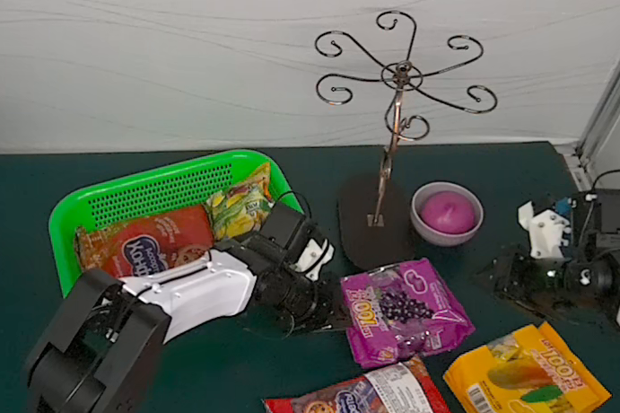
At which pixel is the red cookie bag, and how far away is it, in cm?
(121, 248), 102.1 cm
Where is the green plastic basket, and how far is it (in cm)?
(187, 186), 110.8 cm
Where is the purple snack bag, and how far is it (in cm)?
(402, 313), 95.8 cm
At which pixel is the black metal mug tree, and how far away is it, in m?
(377, 214), 1.099 m
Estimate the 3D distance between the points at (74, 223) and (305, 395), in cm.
45.2
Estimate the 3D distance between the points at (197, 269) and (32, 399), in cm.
19.8
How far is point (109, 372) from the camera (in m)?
0.54
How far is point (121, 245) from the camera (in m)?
1.03
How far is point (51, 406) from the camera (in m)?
0.56
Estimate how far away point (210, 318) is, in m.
0.70
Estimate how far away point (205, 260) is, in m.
0.70
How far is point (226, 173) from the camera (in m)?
1.12
